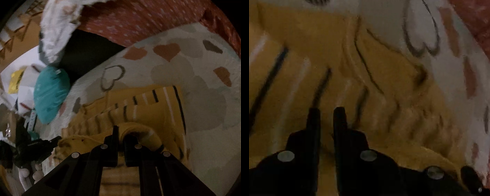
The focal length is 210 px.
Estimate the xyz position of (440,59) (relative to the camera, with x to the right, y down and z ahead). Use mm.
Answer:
(122, -61, 345)

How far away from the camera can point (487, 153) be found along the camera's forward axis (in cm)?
55.5

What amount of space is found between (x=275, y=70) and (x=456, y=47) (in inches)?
14.71

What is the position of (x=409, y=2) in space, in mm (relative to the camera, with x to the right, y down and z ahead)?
(66, -140, 299)

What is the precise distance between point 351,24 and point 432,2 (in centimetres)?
23.7

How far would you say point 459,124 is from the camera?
1.273 feet

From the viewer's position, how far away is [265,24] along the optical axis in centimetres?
14.1

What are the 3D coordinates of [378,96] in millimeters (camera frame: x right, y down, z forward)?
(8, -1, 202)

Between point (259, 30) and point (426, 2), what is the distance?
0.305m

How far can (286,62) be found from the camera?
0.145m

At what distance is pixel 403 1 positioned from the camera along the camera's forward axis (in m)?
0.289

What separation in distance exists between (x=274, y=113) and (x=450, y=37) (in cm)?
36.3

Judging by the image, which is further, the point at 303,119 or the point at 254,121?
the point at 303,119

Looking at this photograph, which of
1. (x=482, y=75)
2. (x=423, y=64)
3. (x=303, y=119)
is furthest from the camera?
(x=482, y=75)

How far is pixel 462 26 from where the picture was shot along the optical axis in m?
0.456

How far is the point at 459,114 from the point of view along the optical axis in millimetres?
391

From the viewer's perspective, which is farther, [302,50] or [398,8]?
[398,8]

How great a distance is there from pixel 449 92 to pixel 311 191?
33.1 centimetres

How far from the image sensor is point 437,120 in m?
0.272

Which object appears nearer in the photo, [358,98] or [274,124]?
[274,124]

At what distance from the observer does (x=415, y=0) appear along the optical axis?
31.5cm

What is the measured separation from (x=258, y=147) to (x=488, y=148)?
0.623 metres

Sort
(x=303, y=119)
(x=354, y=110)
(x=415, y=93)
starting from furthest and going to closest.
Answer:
1. (x=415, y=93)
2. (x=354, y=110)
3. (x=303, y=119)
